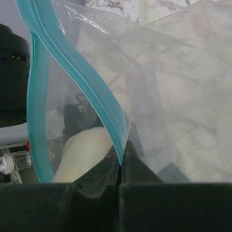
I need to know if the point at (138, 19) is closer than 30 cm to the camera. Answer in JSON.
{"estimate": false}
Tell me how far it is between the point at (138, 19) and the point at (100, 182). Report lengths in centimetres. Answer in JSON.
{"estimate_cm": 48.0}
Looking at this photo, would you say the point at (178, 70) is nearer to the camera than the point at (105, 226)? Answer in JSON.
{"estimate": false}
